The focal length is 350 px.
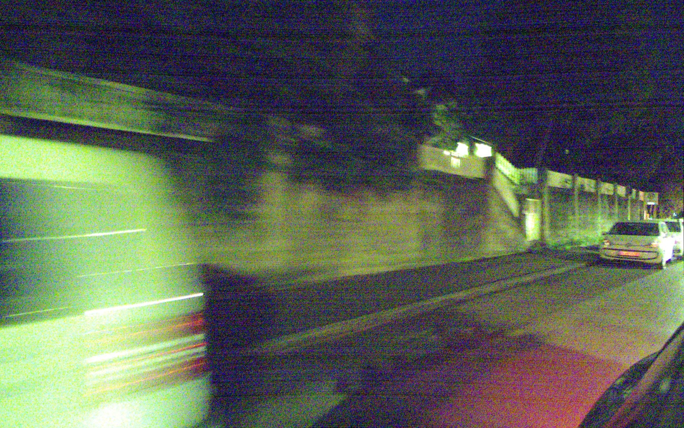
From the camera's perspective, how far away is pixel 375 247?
26.5ft

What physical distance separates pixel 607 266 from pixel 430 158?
646 cm

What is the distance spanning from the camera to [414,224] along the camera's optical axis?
899cm

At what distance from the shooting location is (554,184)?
15.5 m

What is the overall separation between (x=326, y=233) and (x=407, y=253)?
257 centimetres

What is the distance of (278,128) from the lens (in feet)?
21.4

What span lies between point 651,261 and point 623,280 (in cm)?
371

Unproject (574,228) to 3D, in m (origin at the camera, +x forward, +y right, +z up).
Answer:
(16.51, 11.08, -0.83)

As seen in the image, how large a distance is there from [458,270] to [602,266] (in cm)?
562

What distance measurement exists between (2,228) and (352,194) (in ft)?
21.6

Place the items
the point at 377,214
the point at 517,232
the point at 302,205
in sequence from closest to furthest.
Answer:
the point at 302,205 → the point at 377,214 → the point at 517,232

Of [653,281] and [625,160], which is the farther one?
[625,160]

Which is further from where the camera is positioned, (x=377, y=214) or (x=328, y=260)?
(x=377, y=214)

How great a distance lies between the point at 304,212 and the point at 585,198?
16867 millimetres

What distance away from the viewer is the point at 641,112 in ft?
71.4

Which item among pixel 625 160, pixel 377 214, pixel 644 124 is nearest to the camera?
pixel 377 214

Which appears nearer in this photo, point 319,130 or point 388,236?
point 319,130

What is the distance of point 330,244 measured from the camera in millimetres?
7228

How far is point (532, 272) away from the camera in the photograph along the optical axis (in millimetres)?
8546

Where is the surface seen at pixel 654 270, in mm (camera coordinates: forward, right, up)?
(9956, 8919, -1639)

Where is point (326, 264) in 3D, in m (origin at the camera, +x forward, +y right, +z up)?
(7.14, -0.22, -1.05)

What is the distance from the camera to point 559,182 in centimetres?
1584

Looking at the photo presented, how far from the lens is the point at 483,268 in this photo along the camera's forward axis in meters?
9.00
